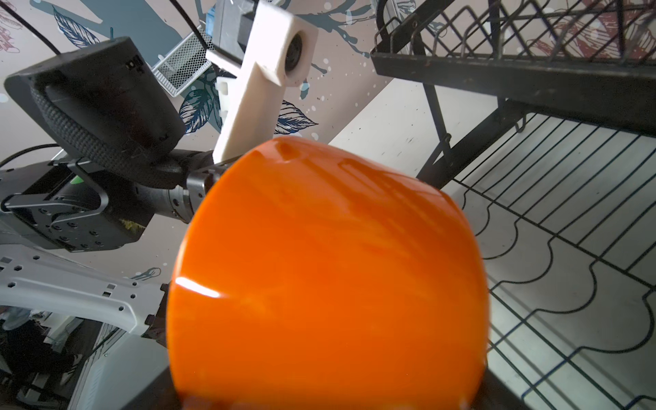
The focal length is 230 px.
What's the camera's distance to the spot at (600,86)?
Options: 5.8 cm | 8.6 cm
8.6 cm

Not the pixel distance, the real one: how far is the spot at (600,86) from the spot at (245,147)?
Options: 9.3 cm | 16.9 cm | 5.1 cm | 30.9 cm
16.9 cm

How far into the scene is the spot at (593,247), counting from the camera?
Options: 12.5 cm | 41.4 cm | 22.7 cm | 75.4 cm
22.7 cm

What distance separates the spot at (593,247) from the spot at (317,105)?
Options: 103.1 cm | 62.1 cm
62.1 cm

Range to the spot at (456,185)?
Options: 117.5 cm | 18.6 cm | 63.5 cm | 34.3 cm
34.3 cm

checking depth order, the spot at (126,46) or the spot at (576,334) nearer the camera?
Options: the spot at (126,46) | the spot at (576,334)
the spot at (126,46)

whats closer to the camera the spot at (245,147) or the spot at (317,105)
Options: the spot at (245,147) | the spot at (317,105)
the spot at (245,147)

In the actual world, the spot at (126,46) is how far from the spot at (576,334)?
Options: 39.7 cm | 23.7 cm
39.7 cm

